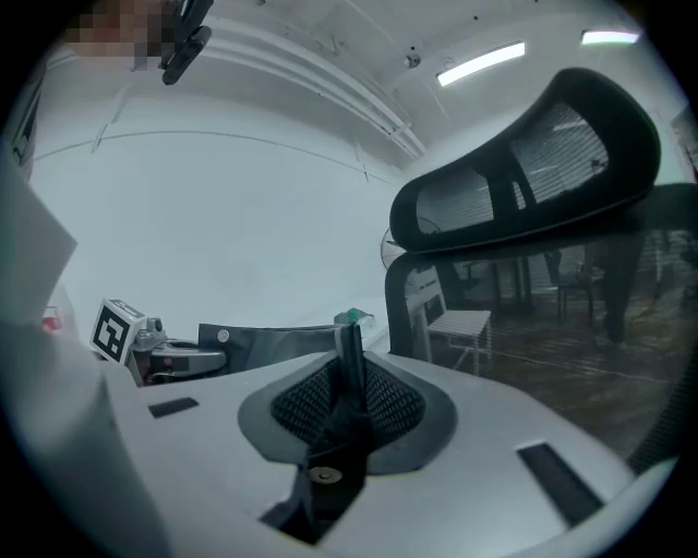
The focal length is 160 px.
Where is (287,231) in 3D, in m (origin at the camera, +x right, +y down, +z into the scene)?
(-0.456, -0.315, 1.128)

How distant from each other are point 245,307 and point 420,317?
0.942m

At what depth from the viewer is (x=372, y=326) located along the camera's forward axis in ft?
1.942

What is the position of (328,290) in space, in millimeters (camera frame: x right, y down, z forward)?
(-171, 123, 1297)

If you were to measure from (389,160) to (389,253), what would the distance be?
2.019 metres

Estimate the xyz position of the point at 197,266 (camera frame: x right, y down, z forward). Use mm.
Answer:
(-832, -47, 709)

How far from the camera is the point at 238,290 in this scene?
848 mm

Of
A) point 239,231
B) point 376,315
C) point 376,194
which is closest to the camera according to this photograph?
point 376,315

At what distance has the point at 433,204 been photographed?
253 mm

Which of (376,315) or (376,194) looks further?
(376,194)

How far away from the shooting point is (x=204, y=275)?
72.9 cm

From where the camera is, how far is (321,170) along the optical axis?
4.755 feet

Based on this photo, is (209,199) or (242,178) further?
(242,178)

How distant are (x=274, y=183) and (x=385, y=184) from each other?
1785 millimetres

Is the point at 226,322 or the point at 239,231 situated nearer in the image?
the point at 226,322

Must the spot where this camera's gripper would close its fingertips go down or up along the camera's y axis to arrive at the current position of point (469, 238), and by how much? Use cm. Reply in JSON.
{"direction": "up", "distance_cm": 10.7}

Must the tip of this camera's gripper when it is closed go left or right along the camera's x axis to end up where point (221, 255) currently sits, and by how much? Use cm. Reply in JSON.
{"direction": "left", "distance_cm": 73.6}

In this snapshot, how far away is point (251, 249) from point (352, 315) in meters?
0.781

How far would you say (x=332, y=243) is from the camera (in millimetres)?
1401

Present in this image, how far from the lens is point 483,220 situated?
18.7 centimetres

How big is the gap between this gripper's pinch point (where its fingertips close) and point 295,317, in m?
1.055

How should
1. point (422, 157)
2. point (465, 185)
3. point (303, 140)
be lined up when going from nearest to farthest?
point (465, 185)
point (303, 140)
point (422, 157)

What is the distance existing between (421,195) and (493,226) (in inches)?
5.48

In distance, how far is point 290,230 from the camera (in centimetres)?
114.8

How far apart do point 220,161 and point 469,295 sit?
1473 millimetres

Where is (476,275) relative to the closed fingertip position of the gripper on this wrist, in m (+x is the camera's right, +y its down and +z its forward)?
(0.189, -0.053, 0.099)

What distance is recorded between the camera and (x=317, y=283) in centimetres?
124.1
